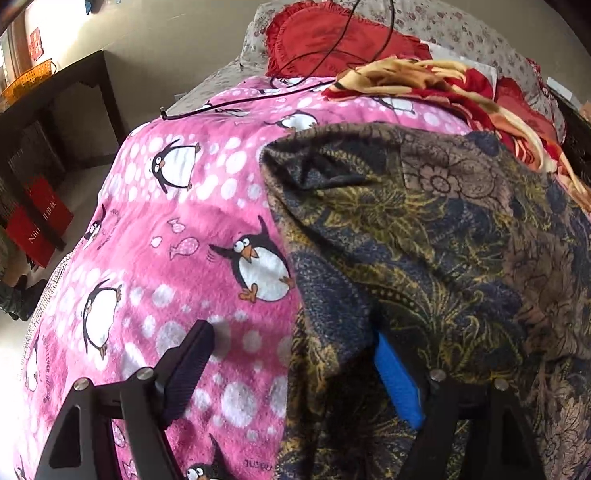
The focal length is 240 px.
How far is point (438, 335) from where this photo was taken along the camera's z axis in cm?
10.9

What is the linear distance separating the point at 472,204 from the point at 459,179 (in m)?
0.022

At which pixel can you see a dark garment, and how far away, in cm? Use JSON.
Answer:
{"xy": [439, 234], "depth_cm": 12.9}

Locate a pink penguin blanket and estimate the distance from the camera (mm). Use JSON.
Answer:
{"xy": [188, 226], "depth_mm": 153}

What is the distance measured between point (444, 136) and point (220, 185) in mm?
189

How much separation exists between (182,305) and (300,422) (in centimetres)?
8.5

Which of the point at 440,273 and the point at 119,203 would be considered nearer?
the point at 440,273

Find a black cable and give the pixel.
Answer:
[234, 101]

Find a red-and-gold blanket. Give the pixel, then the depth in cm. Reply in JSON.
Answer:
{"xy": [439, 83], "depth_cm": 20.4}

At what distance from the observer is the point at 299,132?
0.492 ft

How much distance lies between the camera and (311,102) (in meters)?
0.253

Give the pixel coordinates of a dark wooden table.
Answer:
(49, 108)

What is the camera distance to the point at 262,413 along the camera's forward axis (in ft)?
0.322

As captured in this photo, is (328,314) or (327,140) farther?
(327,140)

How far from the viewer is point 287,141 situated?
14.7 centimetres

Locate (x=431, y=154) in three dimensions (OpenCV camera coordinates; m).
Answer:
(0.095, -0.062, 0.144)

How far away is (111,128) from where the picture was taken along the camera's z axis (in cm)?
111.0

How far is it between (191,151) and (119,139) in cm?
154.5

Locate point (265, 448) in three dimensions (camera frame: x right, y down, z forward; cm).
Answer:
(-1.5, 10.4, 8.8)

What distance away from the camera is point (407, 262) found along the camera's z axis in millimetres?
119

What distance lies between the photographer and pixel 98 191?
1076mm
